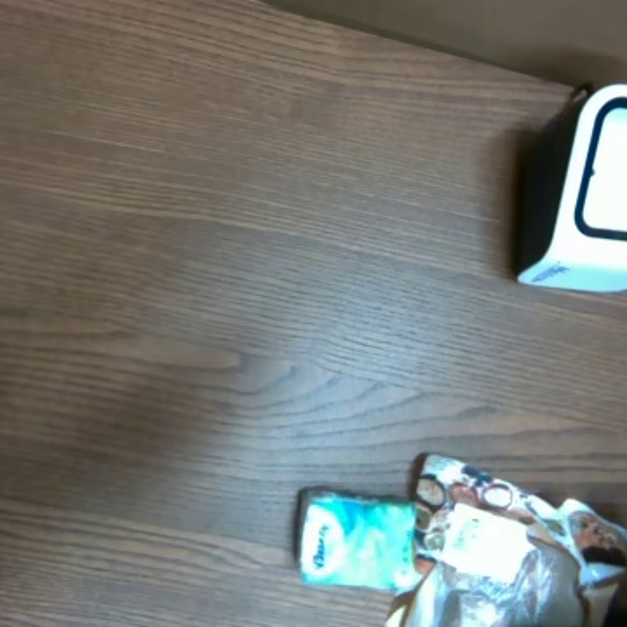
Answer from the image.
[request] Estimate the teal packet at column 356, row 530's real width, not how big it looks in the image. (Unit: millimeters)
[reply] 73 mm.
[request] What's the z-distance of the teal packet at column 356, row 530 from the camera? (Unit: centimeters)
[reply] 36.4 cm.
